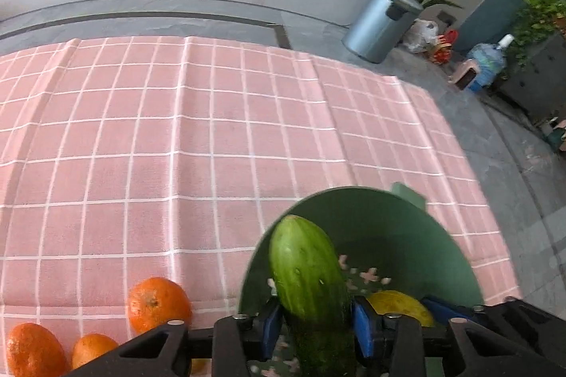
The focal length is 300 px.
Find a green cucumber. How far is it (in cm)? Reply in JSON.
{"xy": [308, 285], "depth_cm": 12.9}
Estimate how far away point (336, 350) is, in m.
0.135
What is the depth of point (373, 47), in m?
1.250
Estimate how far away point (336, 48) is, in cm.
126.0
